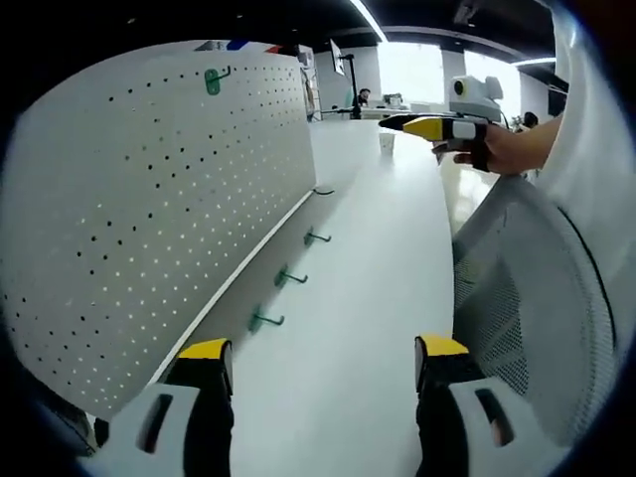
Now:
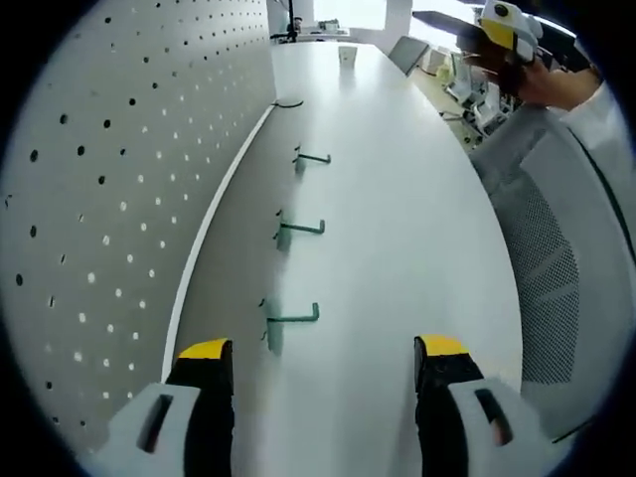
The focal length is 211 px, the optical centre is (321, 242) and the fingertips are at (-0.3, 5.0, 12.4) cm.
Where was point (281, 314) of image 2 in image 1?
[263, 316]
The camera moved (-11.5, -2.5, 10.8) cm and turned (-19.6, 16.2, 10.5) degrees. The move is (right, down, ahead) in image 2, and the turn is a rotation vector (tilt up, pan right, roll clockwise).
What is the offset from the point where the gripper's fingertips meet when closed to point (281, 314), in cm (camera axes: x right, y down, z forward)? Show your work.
Same point in image 1: (263, 316)
Lens distortion: small
With the camera's turn undone = (263, 316) rotated by (19.6, -16.2, -10.5) degrees = (208, 260)
Parallax in x = 208 - 281 = -73 px
Pixels from centre = 208 - 321 = -113 px
Depth = (focal length * move right - pixels from centre * move ahead) / parallax = (211 * (-11.5) - (-113) * 10.8) / (-73) = (-2426.5 - (-1220.4)) / (-73) = -1206.1 / (-73) = 16.5 cm
Right of the camera ~ -3.3 cm
Down from the camera ~ 6.0 cm
From the fingertips = (right, down, depth) - fingertips = (-3.3, 6.0, 16.5) - (-0.3, 5.0, 12.4) = (-3.0, 1.0, 4.1) cm
Between the fingers? no
